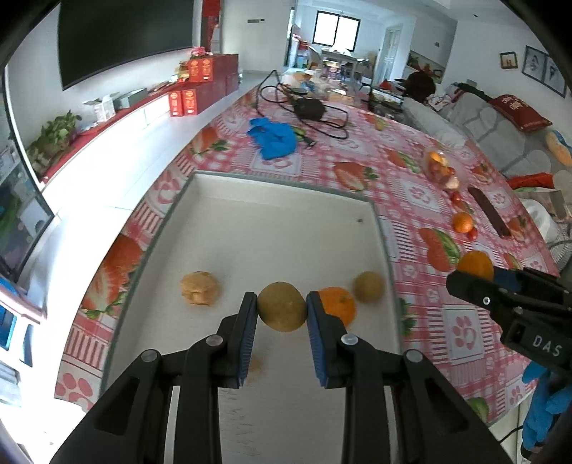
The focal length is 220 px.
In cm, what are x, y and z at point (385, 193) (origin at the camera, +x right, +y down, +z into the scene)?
(16.1, -7.6, 30.2)

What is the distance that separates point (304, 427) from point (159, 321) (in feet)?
0.462

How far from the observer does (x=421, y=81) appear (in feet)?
5.622

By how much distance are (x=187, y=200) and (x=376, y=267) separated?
8.19 inches

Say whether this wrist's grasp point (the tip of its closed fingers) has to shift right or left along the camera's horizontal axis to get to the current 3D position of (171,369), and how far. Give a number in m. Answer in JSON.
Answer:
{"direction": "left", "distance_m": 0.038}

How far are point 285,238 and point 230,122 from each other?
0.296m

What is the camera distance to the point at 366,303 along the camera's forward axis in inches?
7.32

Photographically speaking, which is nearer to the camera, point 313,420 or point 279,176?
point 313,420

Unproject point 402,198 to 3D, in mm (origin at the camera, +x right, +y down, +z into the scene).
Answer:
(194, -72, 306)

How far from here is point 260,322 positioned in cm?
16.6

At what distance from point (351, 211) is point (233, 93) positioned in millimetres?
2917

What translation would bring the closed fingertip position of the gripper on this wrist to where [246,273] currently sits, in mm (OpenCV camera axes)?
(-30, -8, 63)

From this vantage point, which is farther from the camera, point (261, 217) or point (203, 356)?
point (261, 217)

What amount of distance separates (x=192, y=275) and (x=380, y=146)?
1.503 feet

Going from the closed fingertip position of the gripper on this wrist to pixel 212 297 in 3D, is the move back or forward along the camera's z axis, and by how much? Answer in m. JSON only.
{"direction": "forward", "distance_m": 0.034}

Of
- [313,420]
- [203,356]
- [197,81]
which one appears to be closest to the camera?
[203,356]

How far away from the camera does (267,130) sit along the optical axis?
358mm

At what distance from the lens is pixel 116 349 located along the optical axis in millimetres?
110

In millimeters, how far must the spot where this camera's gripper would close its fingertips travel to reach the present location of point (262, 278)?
63

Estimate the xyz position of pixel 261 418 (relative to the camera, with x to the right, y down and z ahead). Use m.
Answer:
(-0.013, 0.124, 0.119)

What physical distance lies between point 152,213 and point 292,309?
0.189 metres

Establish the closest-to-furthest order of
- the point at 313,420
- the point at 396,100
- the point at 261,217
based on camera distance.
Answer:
the point at 313,420 → the point at 261,217 → the point at 396,100

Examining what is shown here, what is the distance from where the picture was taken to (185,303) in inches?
6.60

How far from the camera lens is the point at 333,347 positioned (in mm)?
72

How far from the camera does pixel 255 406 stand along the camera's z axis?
0.124 m

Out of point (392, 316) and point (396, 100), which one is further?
point (396, 100)

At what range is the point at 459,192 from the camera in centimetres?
32.6
